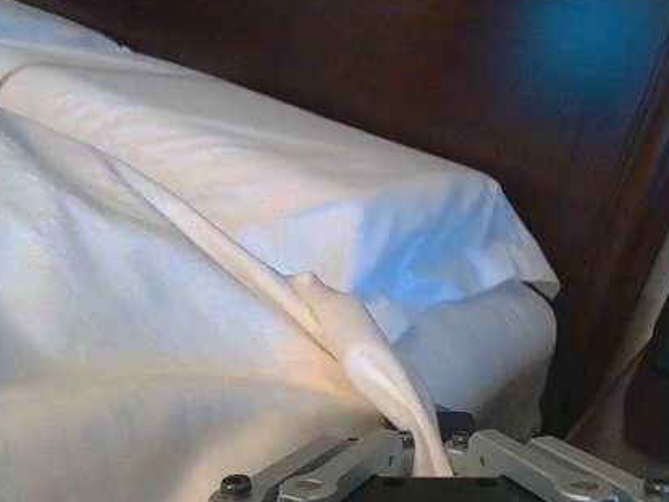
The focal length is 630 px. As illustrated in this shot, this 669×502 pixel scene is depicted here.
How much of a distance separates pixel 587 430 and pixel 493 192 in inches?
13.92

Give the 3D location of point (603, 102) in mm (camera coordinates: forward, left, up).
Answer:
(759, -332, 184)

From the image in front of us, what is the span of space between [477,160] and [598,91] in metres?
0.182

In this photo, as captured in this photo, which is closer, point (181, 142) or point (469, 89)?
point (181, 142)

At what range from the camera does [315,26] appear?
1.008 meters

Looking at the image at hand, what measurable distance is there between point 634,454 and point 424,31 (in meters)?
0.669

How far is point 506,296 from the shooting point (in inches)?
26.17

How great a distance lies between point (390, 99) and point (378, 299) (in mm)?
518

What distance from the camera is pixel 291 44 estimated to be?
104.2 cm

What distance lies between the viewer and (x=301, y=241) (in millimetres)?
499

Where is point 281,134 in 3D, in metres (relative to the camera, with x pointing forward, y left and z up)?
(0.658, 0.052, 0.118)

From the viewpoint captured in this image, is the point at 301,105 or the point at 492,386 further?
the point at 301,105

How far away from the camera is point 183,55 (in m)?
1.194

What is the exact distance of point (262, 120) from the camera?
2.359 ft

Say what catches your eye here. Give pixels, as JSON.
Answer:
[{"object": "white duvet", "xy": [81, 372]}]

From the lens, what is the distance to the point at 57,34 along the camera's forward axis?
1138 mm

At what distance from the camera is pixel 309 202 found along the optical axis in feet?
1.689

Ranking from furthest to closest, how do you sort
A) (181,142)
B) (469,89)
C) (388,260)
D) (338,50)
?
1. (338,50)
2. (469,89)
3. (181,142)
4. (388,260)
